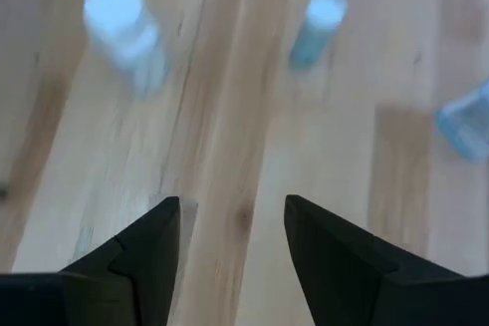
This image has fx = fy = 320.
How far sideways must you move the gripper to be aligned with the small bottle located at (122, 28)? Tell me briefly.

Approximately 61 millimeters to the left.

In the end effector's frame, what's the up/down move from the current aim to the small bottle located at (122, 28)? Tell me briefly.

About 61 millimeters up.

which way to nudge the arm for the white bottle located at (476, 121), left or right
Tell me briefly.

Right, no doubt.

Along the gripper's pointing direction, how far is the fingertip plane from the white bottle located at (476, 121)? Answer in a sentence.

It's 128 millimeters.

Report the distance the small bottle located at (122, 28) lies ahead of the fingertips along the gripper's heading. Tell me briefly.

About 122 millimeters along the axis.

